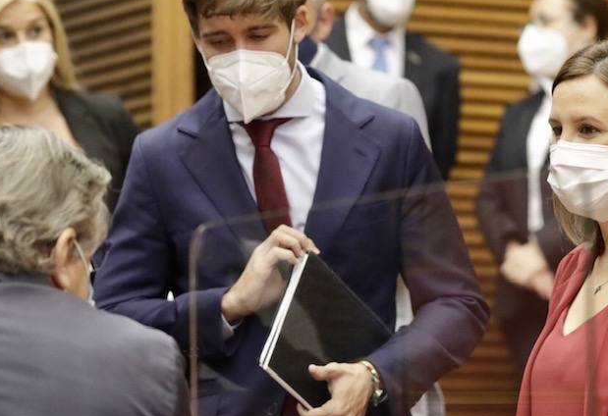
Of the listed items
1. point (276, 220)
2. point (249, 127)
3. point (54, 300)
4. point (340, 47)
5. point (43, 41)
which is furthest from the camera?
point (340, 47)

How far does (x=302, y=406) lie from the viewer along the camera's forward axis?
5.37 metres

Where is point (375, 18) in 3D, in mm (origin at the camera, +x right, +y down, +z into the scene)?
(210, -557, 10109)

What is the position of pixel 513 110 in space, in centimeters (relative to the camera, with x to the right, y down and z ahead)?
(62, -29, 1017)

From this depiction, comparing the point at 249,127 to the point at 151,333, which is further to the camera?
the point at 249,127

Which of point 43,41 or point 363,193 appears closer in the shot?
point 363,193

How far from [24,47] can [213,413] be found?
11.1ft

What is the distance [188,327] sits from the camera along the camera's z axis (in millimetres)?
5293

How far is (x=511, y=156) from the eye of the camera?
1001 centimetres

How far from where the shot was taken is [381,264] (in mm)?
5396

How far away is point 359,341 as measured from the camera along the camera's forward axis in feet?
17.6

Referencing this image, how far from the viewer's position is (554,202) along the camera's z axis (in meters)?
5.38

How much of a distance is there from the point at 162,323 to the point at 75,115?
8.28 ft

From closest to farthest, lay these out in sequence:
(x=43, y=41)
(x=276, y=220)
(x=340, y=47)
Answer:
(x=276, y=220), (x=43, y=41), (x=340, y=47)

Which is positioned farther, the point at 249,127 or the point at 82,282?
the point at 249,127

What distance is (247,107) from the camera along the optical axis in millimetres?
6082

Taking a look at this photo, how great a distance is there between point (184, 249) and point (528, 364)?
1004 millimetres

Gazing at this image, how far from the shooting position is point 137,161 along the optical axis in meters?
6.14

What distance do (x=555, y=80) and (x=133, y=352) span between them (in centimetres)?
149

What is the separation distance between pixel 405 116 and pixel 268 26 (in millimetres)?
294

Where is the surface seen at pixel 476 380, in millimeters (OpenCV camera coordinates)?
(273, 273, 5451)

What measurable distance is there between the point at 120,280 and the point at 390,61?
4162 millimetres

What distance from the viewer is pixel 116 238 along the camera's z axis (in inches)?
240
